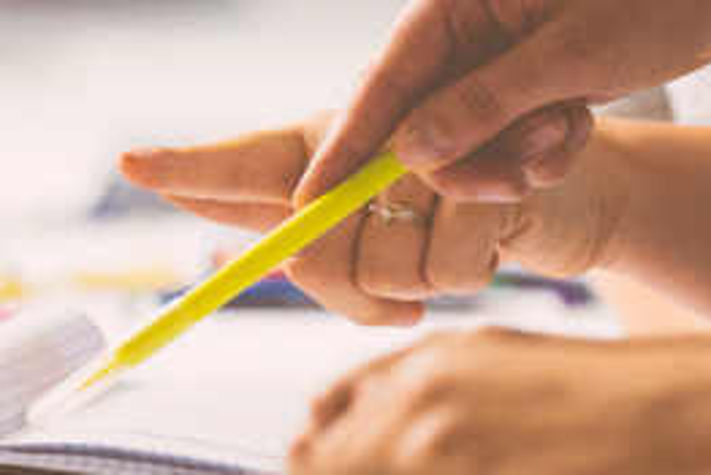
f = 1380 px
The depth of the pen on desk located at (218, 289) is 43.4 cm.
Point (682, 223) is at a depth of 58.5 cm.
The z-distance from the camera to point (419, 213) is 58.1 cm.
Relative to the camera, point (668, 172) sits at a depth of 59.5 cm.
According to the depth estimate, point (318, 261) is 56.8 cm from the camera.
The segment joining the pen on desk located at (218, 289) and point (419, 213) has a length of 16.1 cm.
